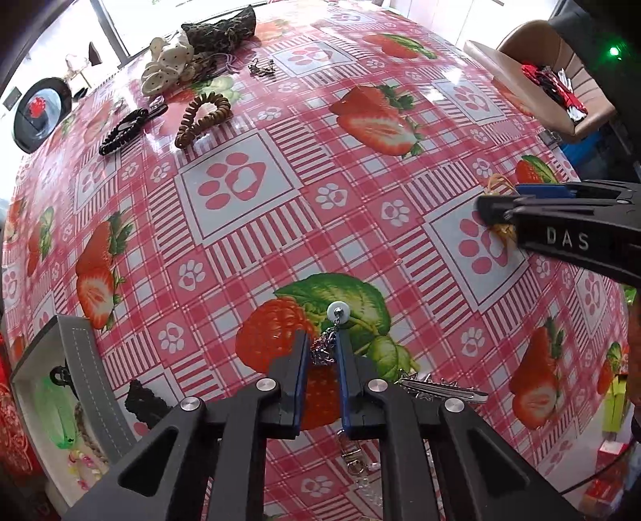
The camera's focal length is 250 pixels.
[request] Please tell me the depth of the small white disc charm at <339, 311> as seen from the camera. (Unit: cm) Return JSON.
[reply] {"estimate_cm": 12.8}
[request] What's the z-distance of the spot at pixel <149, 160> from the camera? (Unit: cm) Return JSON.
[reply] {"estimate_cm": 15.5}
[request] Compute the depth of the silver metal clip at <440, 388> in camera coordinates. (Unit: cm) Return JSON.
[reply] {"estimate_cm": 11.8}
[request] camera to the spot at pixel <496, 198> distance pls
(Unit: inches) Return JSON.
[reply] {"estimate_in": 4.8}
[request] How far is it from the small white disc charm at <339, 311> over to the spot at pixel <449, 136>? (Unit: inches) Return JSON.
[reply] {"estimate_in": 6.6}
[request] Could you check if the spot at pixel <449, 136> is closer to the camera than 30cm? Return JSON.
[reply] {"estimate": true}
